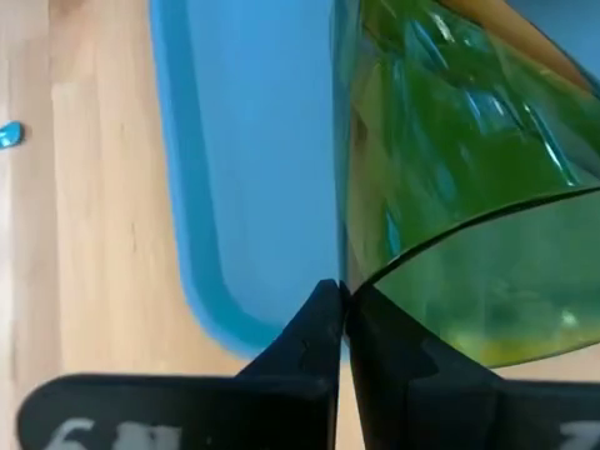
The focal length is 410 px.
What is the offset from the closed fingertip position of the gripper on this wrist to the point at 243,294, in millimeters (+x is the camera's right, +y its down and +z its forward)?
(-51, 29, 178)

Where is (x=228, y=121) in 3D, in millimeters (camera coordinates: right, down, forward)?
(-54, -78, 307)

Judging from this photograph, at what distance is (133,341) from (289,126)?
20.1 cm

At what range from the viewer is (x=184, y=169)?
292 mm

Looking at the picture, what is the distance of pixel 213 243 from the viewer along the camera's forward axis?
29.4 cm

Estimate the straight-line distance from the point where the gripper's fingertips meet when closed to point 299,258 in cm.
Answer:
17.2

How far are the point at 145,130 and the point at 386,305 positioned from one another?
29.4 centimetres

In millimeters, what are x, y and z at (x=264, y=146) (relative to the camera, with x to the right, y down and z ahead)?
(-26, -57, 297)

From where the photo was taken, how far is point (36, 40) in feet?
1.197

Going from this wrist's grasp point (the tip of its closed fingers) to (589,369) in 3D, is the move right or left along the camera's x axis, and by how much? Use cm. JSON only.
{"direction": "right", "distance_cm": 15.7}

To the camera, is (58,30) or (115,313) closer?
(115,313)

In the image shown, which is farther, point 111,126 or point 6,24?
point 6,24

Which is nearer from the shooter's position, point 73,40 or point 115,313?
point 115,313

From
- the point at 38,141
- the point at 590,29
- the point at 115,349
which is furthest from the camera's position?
the point at 38,141

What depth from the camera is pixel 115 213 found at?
325 mm

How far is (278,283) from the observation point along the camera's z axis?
28.3cm

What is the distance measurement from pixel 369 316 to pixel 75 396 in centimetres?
5.8

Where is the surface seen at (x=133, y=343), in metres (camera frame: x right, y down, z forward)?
(-0.127, 0.090, 0.308)

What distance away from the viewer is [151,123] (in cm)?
32.5

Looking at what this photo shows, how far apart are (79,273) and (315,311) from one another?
0.305 meters

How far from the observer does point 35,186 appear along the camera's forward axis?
34.8cm

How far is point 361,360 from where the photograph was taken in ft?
0.285

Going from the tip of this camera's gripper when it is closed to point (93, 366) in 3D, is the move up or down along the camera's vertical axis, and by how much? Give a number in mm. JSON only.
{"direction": "down", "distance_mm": 91}

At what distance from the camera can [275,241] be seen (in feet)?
0.941

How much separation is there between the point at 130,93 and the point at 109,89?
0.022 metres

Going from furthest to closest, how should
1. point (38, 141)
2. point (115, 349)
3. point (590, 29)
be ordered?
point (38, 141), point (115, 349), point (590, 29)

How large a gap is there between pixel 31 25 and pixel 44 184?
0.150 meters
